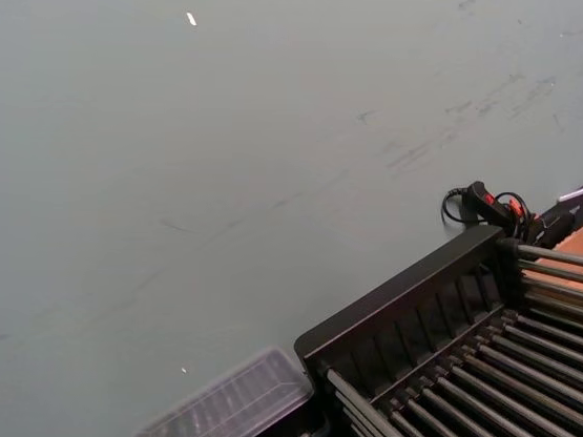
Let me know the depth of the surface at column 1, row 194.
335 millimetres

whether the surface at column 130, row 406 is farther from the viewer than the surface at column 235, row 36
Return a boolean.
true

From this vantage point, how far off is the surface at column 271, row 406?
376 millimetres

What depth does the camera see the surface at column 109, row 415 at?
419 millimetres

